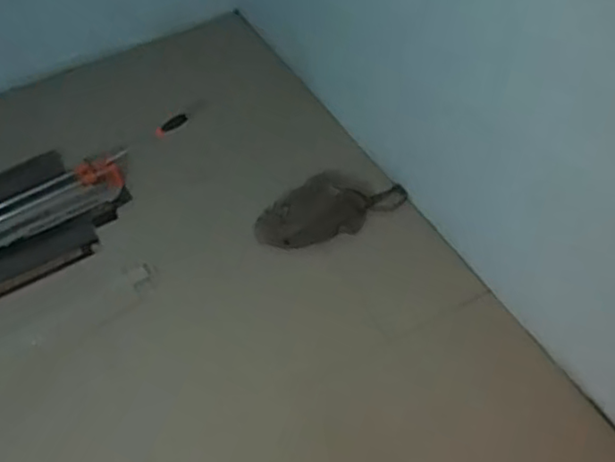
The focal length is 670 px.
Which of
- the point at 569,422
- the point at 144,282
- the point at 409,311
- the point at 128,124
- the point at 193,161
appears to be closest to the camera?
the point at 569,422

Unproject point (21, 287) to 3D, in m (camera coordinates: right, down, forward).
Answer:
(-0.744, 0.148, 1.758)

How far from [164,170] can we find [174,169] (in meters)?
0.03

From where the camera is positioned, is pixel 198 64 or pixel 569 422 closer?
pixel 569 422

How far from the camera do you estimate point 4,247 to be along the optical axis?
184.8cm

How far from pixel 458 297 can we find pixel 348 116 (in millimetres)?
724

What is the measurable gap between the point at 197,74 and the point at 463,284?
1.19m

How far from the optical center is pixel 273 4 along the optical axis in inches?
93.88

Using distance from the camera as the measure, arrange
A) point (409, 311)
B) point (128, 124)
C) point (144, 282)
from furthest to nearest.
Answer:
point (128, 124) → point (144, 282) → point (409, 311)

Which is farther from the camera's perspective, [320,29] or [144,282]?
[320,29]

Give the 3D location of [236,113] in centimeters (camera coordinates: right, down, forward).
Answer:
(-22.1, -36.7, 208.5)

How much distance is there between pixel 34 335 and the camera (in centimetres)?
163.9

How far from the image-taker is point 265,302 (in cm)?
161.9

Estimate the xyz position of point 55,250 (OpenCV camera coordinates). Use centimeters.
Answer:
(-67.9, 5.2, 182.3)

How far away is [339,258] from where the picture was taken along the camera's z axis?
1.68 m

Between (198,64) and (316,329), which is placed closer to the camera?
(316,329)

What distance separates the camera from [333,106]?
205.8 cm

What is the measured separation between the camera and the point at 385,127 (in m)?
1.89

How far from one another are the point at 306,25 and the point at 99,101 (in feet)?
2.37

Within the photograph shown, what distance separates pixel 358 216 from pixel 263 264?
0.28 m

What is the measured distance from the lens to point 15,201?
193.2cm

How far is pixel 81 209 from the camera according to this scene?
190.9 cm

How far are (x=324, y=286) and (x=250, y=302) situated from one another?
7.20 inches
